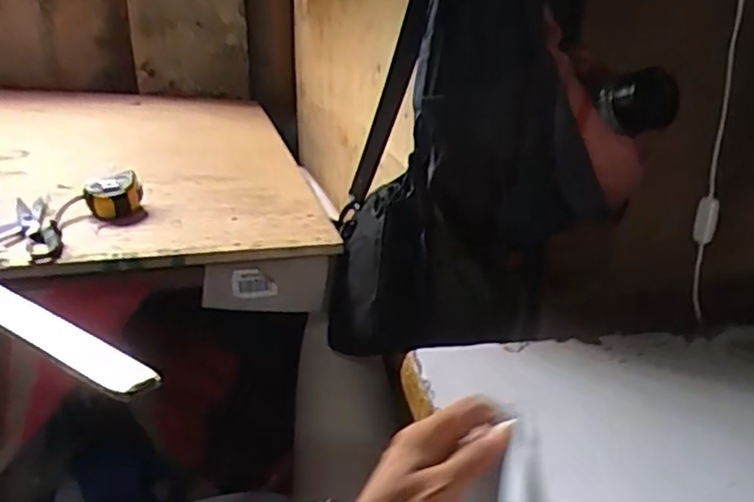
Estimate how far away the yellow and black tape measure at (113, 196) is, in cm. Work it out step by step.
Edge pixels: (86, 204), (142, 186)
Real size ≈ 9.0 cm
Size in the image = √((142 − 86)² + (204 − 186)²) = 59 px
Focal length ≈ 630 px
Depth = focal length × real size / size in the image = 630 × 9.0 / 59 = 96.1 cm
